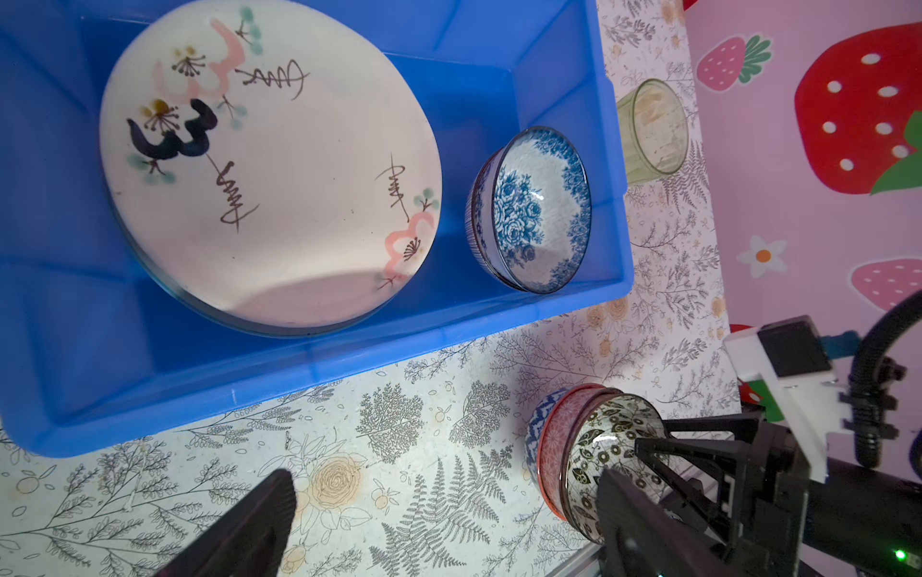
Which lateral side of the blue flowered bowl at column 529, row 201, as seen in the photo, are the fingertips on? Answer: left
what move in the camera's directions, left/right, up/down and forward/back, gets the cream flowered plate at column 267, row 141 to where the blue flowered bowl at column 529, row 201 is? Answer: right 7.8 in, down 0.6 in and forward 3.1 in
